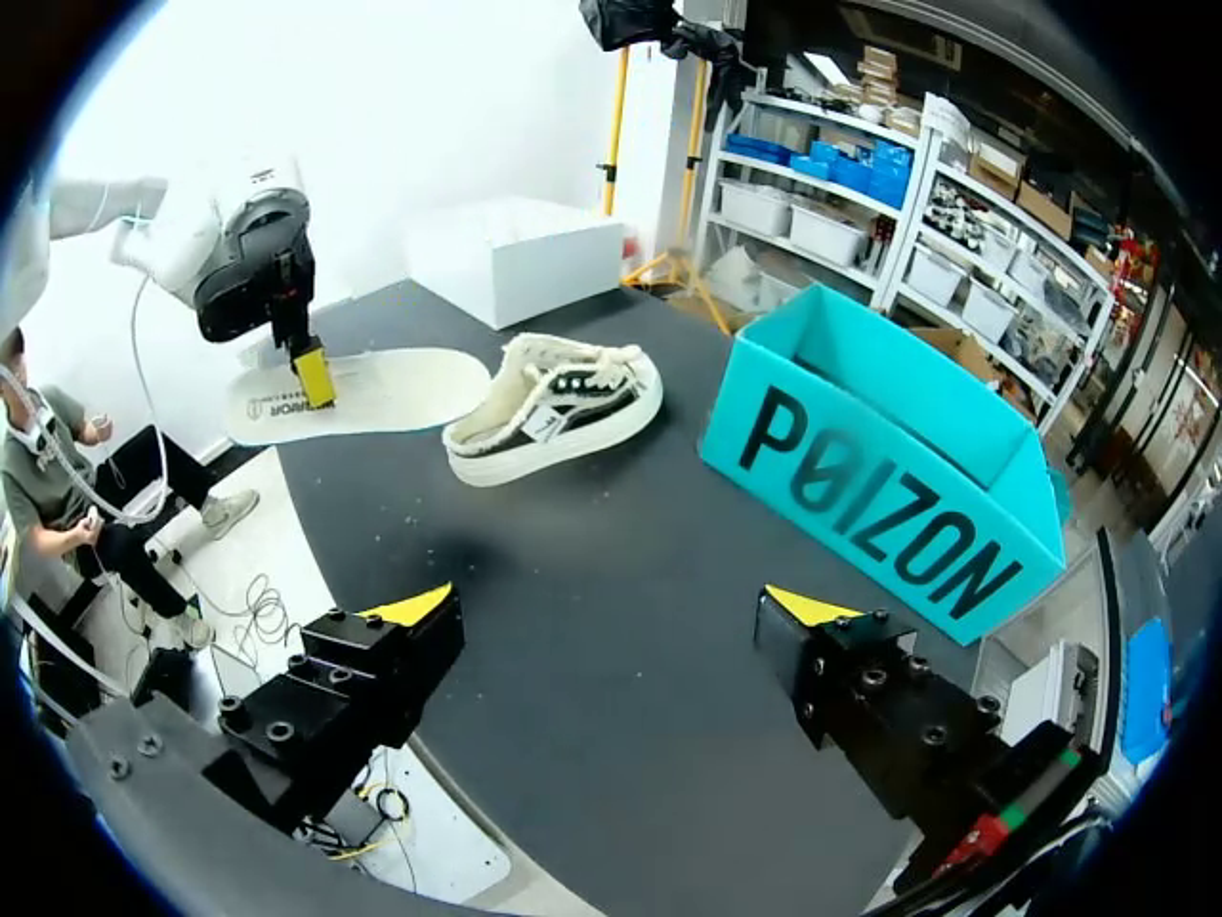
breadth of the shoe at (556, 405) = 6 in
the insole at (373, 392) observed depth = 11 in
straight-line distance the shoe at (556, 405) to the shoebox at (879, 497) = 12 in
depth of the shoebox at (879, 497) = 12 in
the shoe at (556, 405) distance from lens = 15 in
